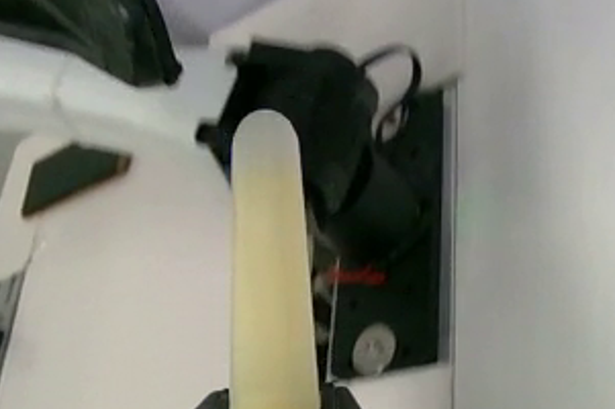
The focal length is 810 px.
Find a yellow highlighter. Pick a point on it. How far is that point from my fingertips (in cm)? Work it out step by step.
Where the fingertips would meet: pixel (282, 403), depth ≈ 14.9 cm
Yellow highlighter: pixel (272, 379), depth ≈ 12.4 cm
Ahead = object depth - fingertip depth = 12.4 - 14.9 = -2.5 cm
Right of the fingertips ≈ -0.1 cm
Down from the fingertips ≈ -0.7 cm
Straight-line distance = √(ahead² + right² + down²) = √((-2.5)² + (-0.1)² + (-0.7)²) = 2.6 cm
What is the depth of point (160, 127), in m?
0.425
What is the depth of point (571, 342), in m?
0.403
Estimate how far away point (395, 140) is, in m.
0.549
